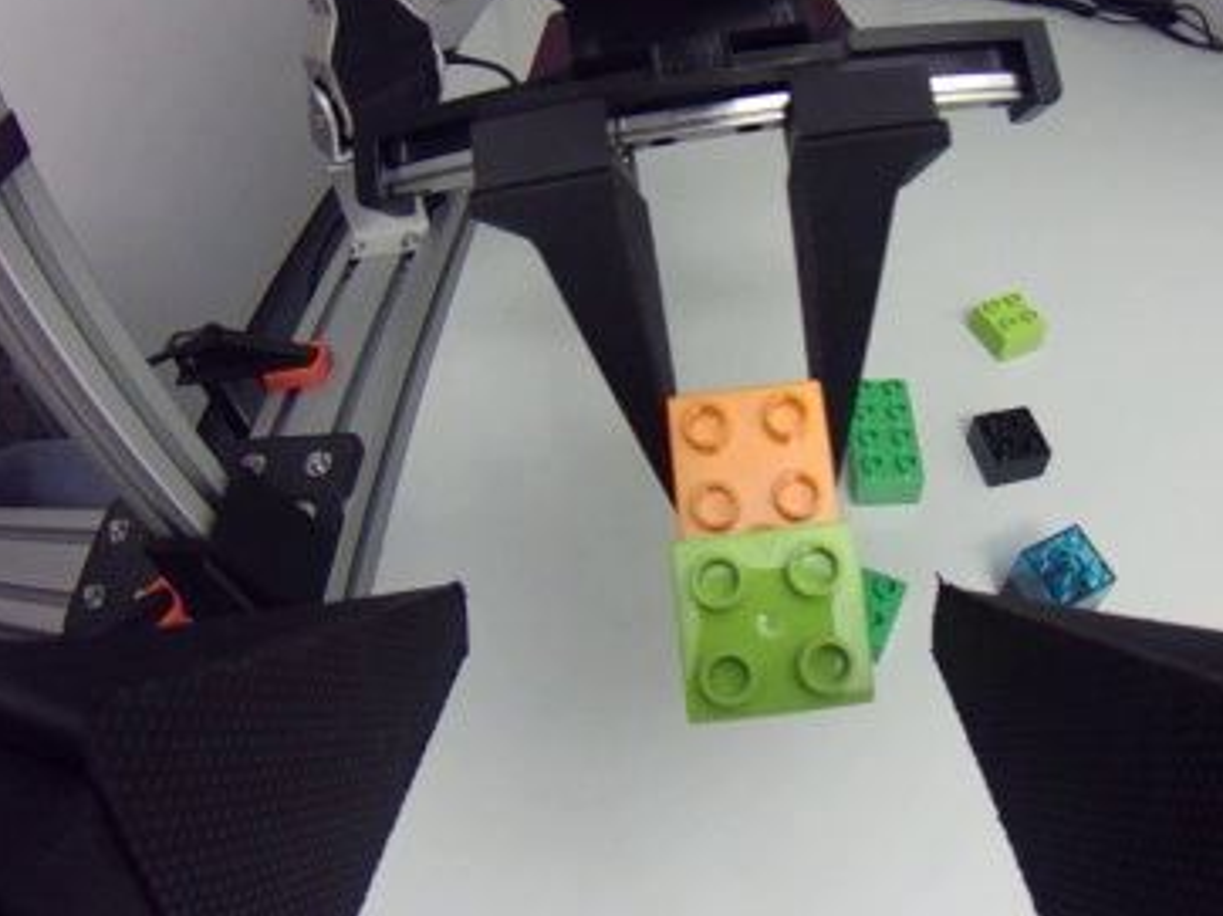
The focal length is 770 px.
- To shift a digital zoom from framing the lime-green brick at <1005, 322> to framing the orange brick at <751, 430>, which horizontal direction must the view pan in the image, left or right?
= left
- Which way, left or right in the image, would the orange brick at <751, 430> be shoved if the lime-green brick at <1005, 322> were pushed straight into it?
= left
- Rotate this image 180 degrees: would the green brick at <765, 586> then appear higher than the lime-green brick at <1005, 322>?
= yes
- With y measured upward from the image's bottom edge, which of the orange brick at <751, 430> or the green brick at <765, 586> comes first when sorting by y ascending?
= the green brick
